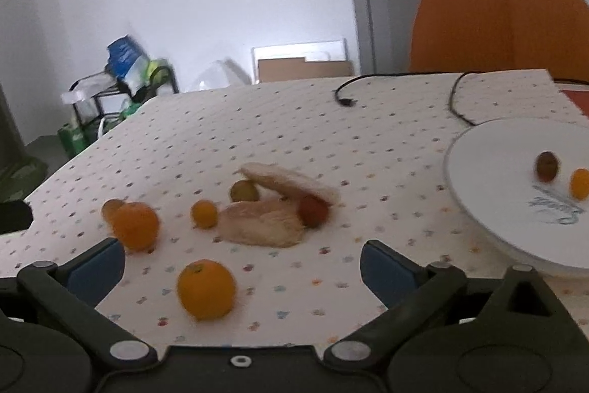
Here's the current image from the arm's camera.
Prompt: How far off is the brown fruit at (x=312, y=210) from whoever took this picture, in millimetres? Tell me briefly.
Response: 288 millimetres.

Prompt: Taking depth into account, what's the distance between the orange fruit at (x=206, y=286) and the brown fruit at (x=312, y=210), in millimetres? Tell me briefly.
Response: It comes to 108 millimetres.

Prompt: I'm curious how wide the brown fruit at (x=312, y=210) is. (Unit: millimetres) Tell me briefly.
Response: Just about 25 millimetres.

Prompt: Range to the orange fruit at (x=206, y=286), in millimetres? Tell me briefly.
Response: Depth: 223 millimetres.

